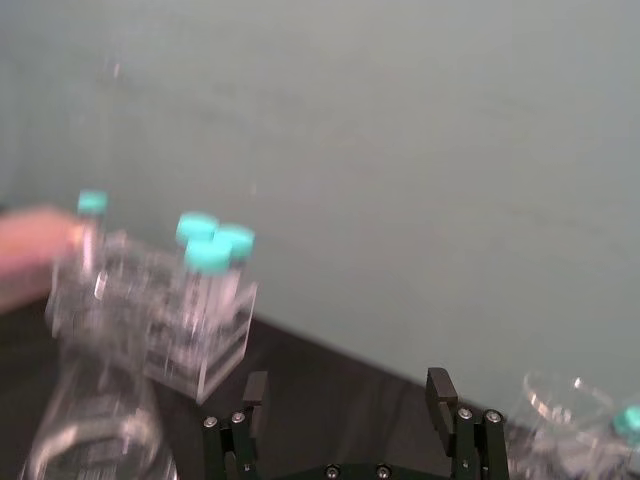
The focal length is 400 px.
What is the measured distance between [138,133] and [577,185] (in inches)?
30.58

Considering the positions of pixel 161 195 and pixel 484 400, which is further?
pixel 161 195

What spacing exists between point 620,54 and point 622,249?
26.8 cm

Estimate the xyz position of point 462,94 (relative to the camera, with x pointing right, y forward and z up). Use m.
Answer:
(0.210, 0.575, 0.214)

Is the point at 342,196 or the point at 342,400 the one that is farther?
the point at 342,196

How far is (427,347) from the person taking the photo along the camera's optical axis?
0.722 m

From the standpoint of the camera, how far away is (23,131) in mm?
882

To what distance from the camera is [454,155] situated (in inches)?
23.78

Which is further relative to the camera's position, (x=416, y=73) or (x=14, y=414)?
(x=416, y=73)

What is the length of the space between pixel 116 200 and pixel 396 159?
0.610 metres

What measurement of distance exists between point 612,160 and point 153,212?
2.667 ft

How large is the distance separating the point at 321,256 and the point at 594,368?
0.490 meters

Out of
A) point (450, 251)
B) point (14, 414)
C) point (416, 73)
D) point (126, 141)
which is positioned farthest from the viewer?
point (126, 141)

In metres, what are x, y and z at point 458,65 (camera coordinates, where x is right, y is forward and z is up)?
(0.201, 0.565, 0.253)

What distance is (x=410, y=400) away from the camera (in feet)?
1.971

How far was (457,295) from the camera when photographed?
67.3cm

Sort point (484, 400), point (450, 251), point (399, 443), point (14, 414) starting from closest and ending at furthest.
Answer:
point (14, 414) → point (399, 443) → point (450, 251) → point (484, 400)

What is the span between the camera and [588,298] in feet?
1.990

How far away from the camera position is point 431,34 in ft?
1.847

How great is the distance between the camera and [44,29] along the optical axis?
77.6cm

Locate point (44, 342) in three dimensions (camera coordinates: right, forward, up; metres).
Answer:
(-0.371, 0.526, -0.138)

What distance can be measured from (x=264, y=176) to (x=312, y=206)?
10.5 cm

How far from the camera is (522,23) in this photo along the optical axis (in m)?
0.524
